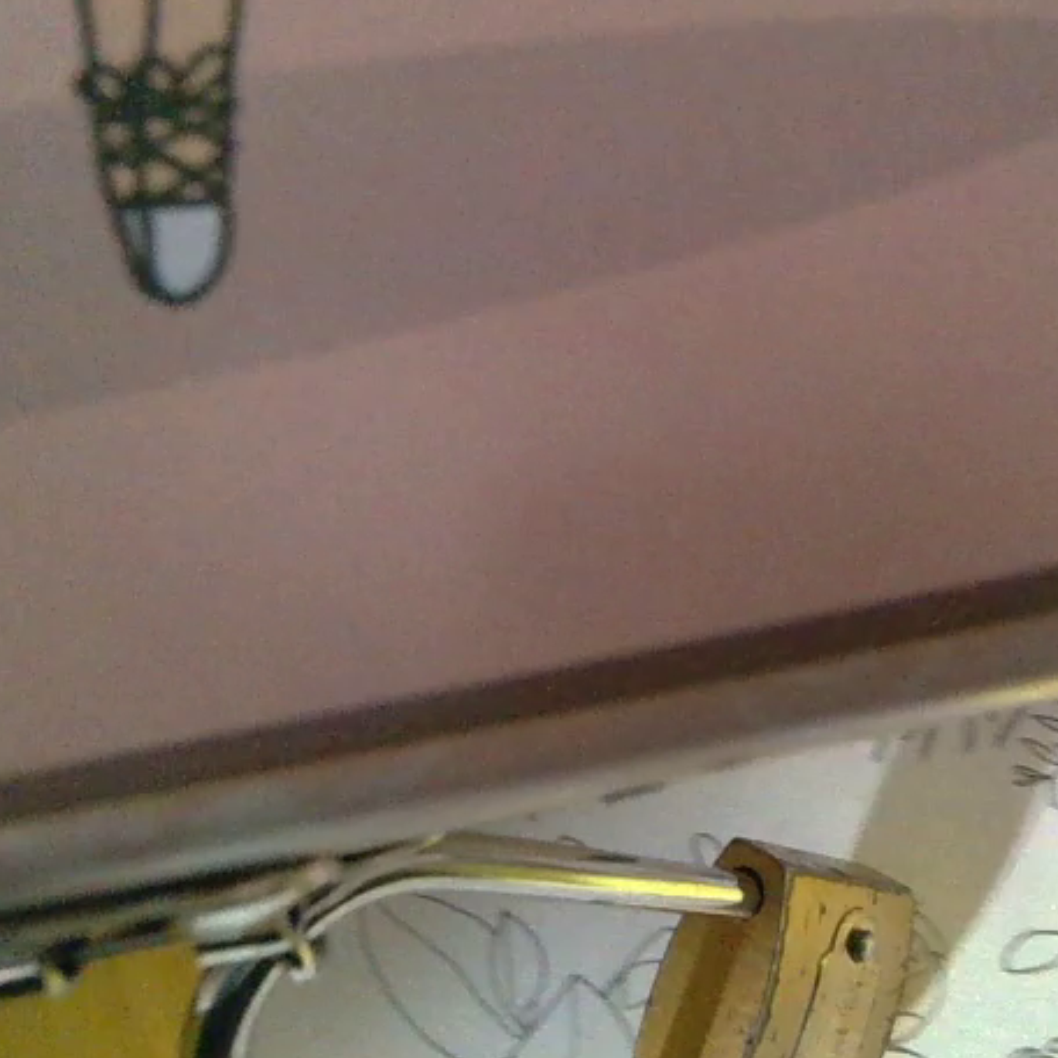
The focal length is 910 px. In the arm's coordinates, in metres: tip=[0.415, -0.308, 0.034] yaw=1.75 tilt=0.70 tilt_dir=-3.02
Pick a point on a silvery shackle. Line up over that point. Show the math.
Silvery shackle: pixel (562, 880)
Where the gripper would land: (655, 855)
Error right in the picture: about -0.010 m
Error up in the picture: about -0.002 m
Picture right, in the arm's axes = (cos(yaw), sin(yaw)) = (cos(1.75), sin(1.75)) = (-0.178, 0.984)
Picture up, in the arm's axes = (-sin(yaw), cos(yaw)) = (-0.984, -0.178)
Move = error right * picture right + error up * picture up = -0.010 * (-0.178, 0.984) + (-0.002) * (-0.984, -0.178) = (0.004, -0.009) m
Goal = tip + move = (0.415, -0.308) + (0.004, -0.009) = (0.419, -0.317) m
Distance to move = sqrt(0.004^2 + (-0.009)^2) = 0.010 m
Already lined up (within 0.02 m)? 0.010 < 0.02, so yes
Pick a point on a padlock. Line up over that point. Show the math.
Padlock: pixel (780, 970)
Where the gripper would land: (655, 855)
Error right in the picture: about 0.014 m
Error up in the picture: about -0.013 m
Picture right, in the arm's axes = (cos(yaw), sin(yaw)) = (cos(1.75), sin(1.75)) = (-0.178, 0.984)
Picture up, in the arm's axes = (-sin(yaw), cos(yaw)) = (-0.984, -0.178)
Move = error right * picture right + error up * picture up = 0.014 * (-0.178, 0.984) + (-0.013) * (-0.984, -0.178) = (0.010, 0.016) m
Goal = tip + move = (0.415, -0.308) + (0.010, 0.016) = (0.425, -0.292) m
Distance to move = sqrt(0.010^2 + 0.016^2) = 0.019 m
Already lined up (within 0.02 m)? 0.019 < 0.02, so yes
